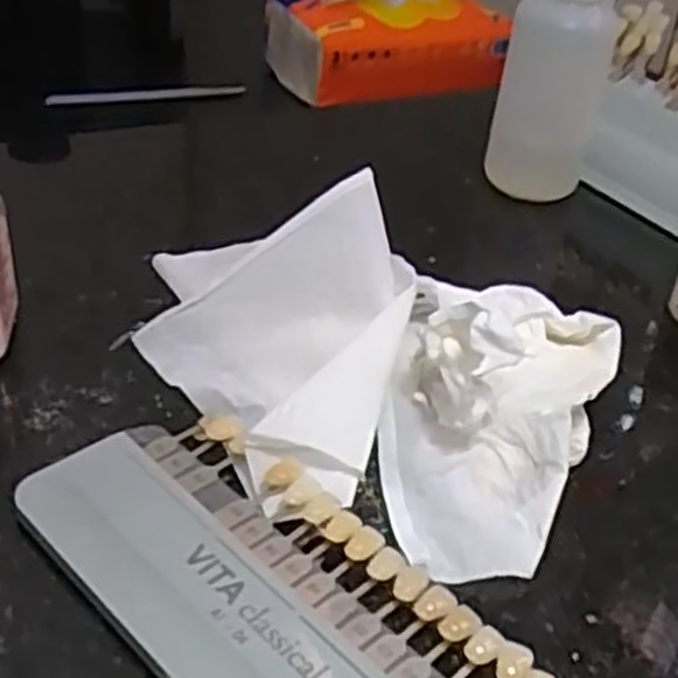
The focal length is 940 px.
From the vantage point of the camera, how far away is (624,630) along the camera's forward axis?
0.806 feet

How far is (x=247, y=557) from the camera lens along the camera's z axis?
0.25m

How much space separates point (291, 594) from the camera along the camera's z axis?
0.24m

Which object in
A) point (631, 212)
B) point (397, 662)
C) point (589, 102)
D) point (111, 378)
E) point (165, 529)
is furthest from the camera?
point (631, 212)

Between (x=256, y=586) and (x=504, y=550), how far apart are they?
0.07 metres

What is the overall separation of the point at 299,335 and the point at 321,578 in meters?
0.10

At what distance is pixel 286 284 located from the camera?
13.10 inches

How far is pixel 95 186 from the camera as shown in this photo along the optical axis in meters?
0.78

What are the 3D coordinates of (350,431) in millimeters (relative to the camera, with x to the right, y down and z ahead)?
(4, 28, 281)

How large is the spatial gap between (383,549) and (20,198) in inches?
24.54

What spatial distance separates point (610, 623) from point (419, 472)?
2.75 inches

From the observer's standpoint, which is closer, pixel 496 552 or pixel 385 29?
pixel 496 552

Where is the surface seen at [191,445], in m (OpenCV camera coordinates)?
(-0.044, 0.032, 0.284)

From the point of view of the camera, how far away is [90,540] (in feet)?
0.83

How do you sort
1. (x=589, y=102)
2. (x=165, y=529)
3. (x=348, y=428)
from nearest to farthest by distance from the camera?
(x=165, y=529), (x=348, y=428), (x=589, y=102)

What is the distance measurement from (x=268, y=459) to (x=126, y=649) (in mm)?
68

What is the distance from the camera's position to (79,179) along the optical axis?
30.38 inches

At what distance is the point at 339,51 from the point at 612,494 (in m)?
0.46

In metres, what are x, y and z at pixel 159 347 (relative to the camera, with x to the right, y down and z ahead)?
(-0.062, 0.003, 0.328)

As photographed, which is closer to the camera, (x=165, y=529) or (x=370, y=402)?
(x=165, y=529)

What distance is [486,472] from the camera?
28.1 cm

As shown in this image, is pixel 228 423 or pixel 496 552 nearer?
pixel 496 552

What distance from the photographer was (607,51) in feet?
1.37
